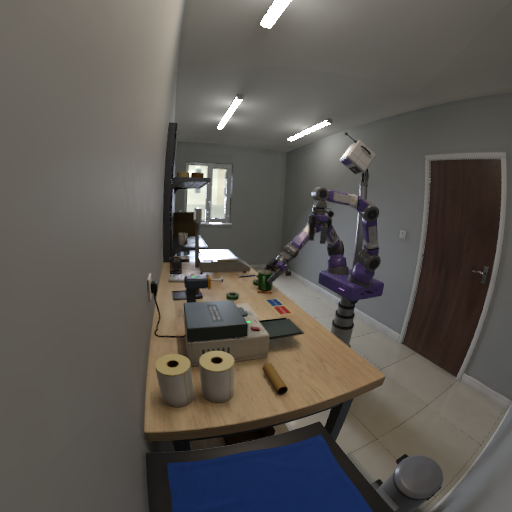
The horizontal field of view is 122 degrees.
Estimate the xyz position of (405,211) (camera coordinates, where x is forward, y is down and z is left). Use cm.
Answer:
(223.7, -48.2, -161.9)

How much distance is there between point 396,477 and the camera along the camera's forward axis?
0.568 metres

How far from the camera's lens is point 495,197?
1.237m

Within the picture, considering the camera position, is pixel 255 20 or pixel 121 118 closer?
pixel 121 118

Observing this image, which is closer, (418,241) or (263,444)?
(263,444)

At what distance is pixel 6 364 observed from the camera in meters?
0.071

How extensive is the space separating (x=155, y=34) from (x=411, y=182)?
2.582 metres

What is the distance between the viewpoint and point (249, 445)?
389 mm

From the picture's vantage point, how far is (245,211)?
16.107 feet

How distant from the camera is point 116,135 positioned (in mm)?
309

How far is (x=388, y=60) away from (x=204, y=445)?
2.728m

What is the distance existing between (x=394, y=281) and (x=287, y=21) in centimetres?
265.1

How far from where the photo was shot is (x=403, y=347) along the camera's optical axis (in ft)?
7.153

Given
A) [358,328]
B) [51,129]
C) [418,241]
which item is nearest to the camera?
[51,129]

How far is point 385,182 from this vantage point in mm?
2477

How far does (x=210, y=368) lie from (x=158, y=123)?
100.5 cm

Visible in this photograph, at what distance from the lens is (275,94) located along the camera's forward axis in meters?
2.174

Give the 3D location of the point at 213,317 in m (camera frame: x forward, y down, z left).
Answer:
(0.661, 0.174, 0.120)

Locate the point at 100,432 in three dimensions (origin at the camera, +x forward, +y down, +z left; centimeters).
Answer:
(17.6, 19.5, 17.2)

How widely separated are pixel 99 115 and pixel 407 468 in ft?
4.597

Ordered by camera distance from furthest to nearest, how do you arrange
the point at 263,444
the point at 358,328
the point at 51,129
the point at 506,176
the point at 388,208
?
the point at 358,328 → the point at 388,208 → the point at 506,176 → the point at 263,444 → the point at 51,129

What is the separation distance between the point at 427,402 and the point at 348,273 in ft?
4.272

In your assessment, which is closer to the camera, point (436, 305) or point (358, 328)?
point (436, 305)
